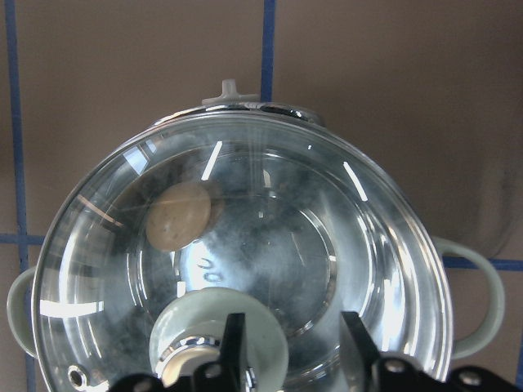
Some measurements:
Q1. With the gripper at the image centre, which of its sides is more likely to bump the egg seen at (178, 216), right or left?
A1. left

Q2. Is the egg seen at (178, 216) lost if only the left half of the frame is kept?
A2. no

